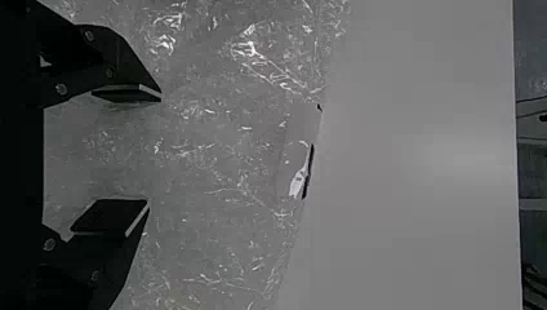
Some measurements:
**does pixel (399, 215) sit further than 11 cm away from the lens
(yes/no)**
yes

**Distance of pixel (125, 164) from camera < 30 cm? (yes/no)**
yes

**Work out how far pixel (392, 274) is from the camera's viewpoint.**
20.2 cm

